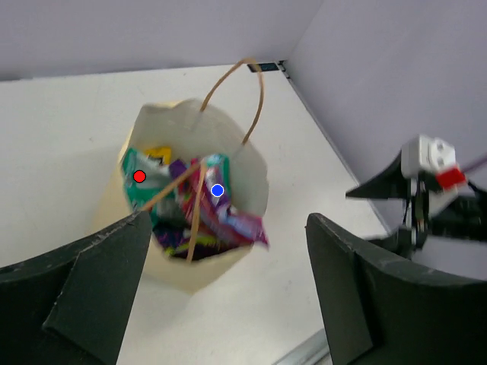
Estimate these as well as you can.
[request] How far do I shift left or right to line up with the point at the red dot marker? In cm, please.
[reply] Left 14.2 centimeters
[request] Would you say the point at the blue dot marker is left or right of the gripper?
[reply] Left
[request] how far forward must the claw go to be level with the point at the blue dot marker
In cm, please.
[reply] 13.2 centimeters
